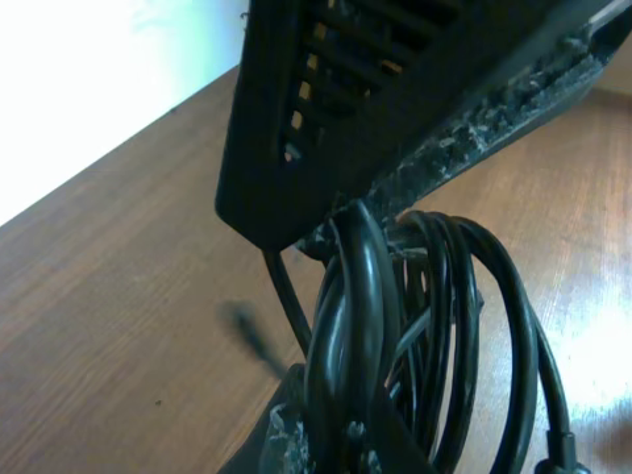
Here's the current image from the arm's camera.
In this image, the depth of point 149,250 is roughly 49.5cm.
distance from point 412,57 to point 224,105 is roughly 68.4cm
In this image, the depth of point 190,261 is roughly 48.3cm.
